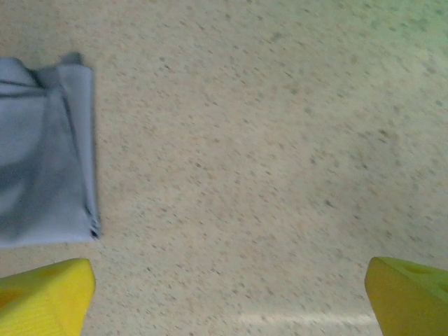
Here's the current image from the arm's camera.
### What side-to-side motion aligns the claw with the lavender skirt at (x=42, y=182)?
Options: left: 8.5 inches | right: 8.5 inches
left: 8.5 inches

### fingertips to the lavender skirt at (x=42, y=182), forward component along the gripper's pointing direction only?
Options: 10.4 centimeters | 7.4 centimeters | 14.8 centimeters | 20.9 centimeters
20.9 centimeters

